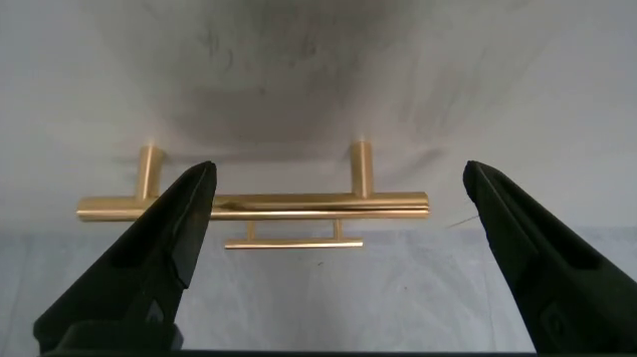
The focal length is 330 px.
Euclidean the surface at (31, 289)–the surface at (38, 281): 1.5 cm
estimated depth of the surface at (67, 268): 53.4 cm
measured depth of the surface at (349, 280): 51.2 cm
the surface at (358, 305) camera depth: 50.3 cm
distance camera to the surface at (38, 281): 53.1 cm
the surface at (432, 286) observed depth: 50.6 cm
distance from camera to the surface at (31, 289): 52.9 cm
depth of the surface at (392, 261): 51.6 cm
